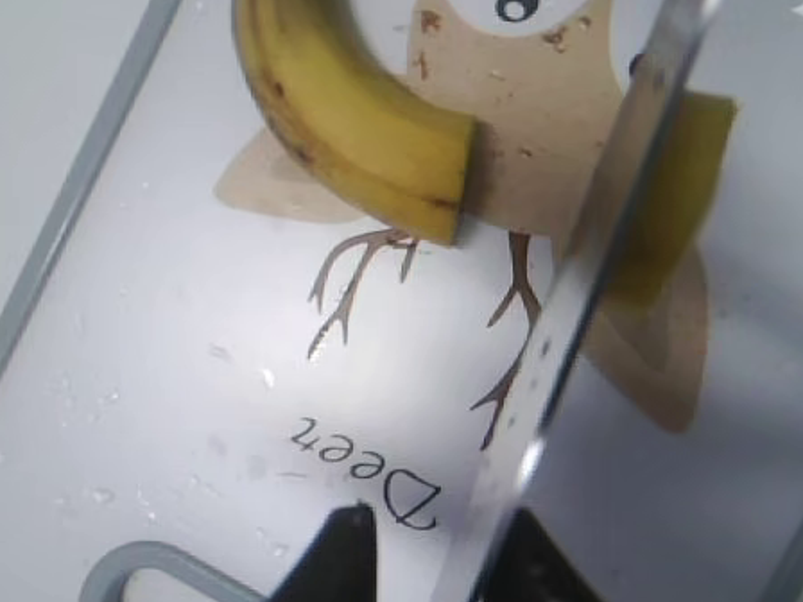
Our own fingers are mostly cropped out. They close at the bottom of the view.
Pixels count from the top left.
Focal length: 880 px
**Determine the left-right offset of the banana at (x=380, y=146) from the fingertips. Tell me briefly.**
0.4 in left, roughly.

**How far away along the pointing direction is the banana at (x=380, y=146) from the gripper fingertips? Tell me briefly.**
Around 4.3 in forward.

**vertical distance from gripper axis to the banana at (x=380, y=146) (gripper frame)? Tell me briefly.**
Go 1.7 in up.

